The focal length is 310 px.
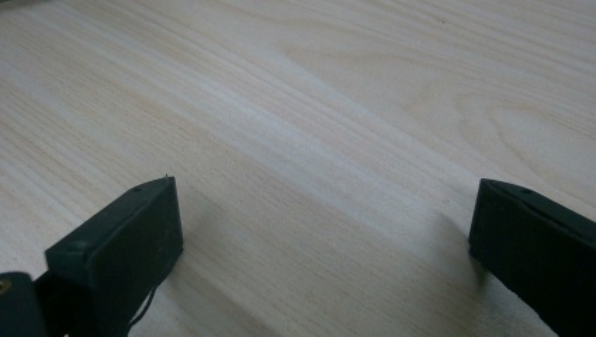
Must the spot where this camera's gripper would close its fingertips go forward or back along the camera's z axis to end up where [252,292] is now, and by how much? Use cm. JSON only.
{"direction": "back", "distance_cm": 1.9}

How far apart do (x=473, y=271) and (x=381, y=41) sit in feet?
0.340

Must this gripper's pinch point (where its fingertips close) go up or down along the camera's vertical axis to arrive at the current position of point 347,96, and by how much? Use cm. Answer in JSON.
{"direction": "up", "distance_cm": 3.6}

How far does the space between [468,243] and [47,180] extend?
0.489ft

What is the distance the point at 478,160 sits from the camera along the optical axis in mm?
113

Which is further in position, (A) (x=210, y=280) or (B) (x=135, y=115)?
(B) (x=135, y=115)

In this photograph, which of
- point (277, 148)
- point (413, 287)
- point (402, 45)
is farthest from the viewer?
point (402, 45)

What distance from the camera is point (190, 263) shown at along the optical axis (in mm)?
97

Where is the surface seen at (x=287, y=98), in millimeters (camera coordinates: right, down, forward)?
(-4, -29, 126)

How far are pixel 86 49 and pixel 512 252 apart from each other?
178 millimetres

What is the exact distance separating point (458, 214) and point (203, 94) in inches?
4.25

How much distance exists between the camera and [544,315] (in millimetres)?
62

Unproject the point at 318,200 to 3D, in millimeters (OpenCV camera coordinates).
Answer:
(7, 11, 107)

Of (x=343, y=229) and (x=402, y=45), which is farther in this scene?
(x=402, y=45)

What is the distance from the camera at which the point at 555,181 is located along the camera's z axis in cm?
10.9

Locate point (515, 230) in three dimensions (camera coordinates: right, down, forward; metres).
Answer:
(0.048, 0.014, 0.067)

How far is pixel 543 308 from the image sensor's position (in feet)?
0.204

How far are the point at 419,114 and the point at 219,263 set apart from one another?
0.094m

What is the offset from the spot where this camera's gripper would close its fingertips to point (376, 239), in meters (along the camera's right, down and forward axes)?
(0.017, 0.017, -0.012)

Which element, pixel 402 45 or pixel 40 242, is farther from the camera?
pixel 402 45

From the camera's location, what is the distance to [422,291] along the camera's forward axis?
0.093 metres

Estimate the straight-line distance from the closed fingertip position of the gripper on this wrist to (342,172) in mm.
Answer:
9

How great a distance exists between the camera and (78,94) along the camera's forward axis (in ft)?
0.420

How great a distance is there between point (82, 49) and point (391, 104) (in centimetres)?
14.1

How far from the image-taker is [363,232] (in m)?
0.101

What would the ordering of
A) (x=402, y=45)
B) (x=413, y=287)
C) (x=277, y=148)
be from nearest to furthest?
(x=413, y=287)
(x=277, y=148)
(x=402, y=45)

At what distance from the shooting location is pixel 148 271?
0.228 feet
